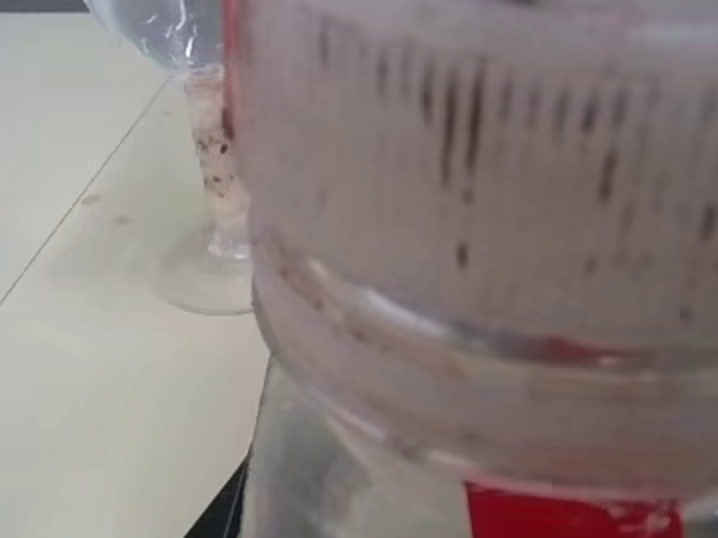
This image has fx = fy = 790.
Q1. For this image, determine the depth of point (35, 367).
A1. Approx. 11.3 inches.

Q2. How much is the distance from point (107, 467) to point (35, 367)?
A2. Approx. 2.5 inches.

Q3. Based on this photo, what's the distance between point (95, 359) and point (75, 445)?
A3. Approx. 1.7 inches.

